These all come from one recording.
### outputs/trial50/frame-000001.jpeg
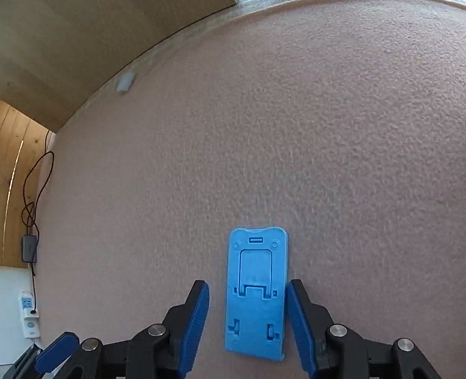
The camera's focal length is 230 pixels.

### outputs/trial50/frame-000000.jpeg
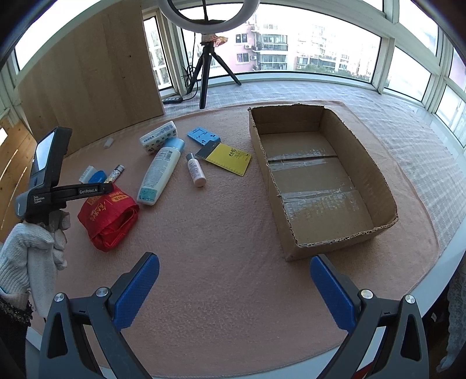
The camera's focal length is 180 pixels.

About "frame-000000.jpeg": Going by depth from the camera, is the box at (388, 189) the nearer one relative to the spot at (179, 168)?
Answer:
Yes
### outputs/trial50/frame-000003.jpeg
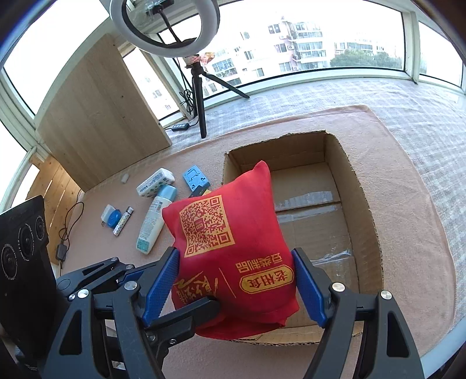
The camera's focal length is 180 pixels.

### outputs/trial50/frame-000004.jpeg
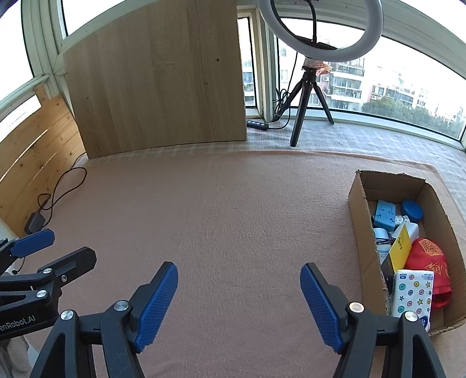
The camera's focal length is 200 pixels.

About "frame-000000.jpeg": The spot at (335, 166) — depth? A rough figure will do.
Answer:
That's 283 mm.
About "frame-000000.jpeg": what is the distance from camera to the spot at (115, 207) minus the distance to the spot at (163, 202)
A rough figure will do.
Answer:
-43 mm.
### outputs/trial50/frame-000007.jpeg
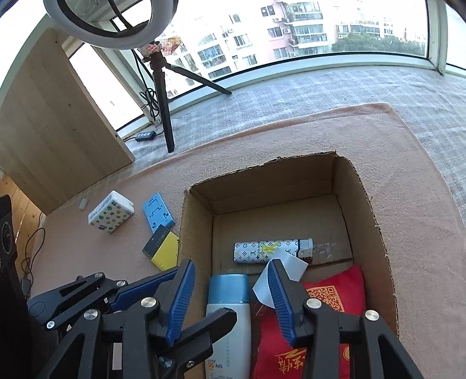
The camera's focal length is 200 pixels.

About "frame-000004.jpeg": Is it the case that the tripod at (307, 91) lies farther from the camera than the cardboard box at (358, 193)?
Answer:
Yes
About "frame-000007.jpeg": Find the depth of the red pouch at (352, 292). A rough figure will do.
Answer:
Around 125 mm.
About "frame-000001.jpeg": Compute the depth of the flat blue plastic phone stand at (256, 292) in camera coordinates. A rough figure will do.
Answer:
I'd estimate 124 mm.
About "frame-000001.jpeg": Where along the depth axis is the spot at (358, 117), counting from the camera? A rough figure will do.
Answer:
Approximately 129 mm.
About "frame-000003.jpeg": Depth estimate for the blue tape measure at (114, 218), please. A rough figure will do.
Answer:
I'd say 390 mm.
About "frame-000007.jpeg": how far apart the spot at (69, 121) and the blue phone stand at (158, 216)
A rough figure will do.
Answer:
The distance is about 326 mm.
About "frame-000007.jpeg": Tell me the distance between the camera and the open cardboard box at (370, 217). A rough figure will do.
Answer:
The depth is 133 mm.
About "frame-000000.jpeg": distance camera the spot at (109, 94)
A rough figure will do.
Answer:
It's roughly 344 mm from the lens.
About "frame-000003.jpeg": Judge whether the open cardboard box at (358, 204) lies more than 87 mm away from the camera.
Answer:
Yes
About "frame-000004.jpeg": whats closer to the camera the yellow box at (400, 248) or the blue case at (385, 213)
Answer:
The yellow box is closer to the camera.
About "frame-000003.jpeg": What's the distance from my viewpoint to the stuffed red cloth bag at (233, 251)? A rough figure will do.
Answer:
The stuffed red cloth bag at (233, 251) sits about 90 mm away.
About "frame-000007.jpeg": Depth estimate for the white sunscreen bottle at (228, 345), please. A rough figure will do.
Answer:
Around 135 mm.
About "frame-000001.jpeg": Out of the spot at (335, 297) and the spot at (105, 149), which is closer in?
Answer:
That's the spot at (335, 297).
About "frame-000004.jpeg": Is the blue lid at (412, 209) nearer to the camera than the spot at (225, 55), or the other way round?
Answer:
It looks like the blue lid at (412, 209) is nearer.
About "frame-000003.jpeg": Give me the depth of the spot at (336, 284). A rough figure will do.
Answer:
Depth: 68 mm.
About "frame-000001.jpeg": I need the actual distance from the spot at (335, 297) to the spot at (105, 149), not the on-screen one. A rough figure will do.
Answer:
About 305 mm.
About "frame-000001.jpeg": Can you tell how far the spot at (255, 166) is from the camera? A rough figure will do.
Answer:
The spot at (255, 166) sits about 156 mm away.
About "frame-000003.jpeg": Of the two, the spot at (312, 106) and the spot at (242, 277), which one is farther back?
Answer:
The spot at (312, 106) is deeper.
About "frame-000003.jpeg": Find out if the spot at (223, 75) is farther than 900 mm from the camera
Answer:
No
